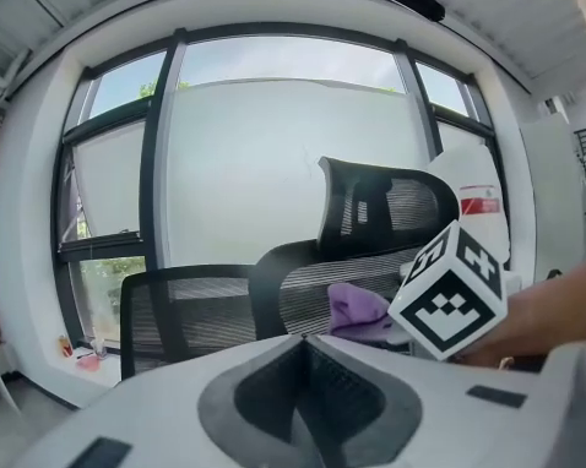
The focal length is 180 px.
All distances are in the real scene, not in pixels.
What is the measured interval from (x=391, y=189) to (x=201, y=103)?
3.874ft

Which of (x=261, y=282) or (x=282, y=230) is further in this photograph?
(x=282, y=230)

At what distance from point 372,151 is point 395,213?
0.845m

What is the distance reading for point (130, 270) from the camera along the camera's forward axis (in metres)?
0.835

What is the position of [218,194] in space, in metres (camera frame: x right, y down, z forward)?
(-0.398, -0.215, 0.950)

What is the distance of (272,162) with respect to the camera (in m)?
0.968

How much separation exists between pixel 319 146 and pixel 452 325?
1.048m

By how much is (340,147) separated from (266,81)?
62.3cm

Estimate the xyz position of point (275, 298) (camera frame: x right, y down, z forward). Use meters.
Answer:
(-0.024, 0.085, 0.236)

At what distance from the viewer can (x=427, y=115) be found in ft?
3.099

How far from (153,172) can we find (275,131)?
27.05 inches

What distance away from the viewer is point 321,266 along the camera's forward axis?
0.263 m

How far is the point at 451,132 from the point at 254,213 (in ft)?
5.175

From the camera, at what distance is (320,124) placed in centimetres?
98.4

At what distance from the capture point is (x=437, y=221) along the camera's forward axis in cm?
34.1

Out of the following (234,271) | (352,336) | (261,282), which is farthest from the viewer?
(234,271)

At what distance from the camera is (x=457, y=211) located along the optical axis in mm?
323

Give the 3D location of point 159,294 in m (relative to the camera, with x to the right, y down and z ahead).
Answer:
(-0.415, 0.186, 0.491)

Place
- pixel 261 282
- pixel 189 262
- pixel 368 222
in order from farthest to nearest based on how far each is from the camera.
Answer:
pixel 189 262 > pixel 368 222 > pixel 261 282

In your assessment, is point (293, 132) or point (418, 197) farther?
point (293, 132)

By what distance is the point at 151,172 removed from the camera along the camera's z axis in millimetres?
812

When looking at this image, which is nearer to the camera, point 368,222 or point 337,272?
point 337,272

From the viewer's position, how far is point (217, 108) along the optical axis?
938 mm
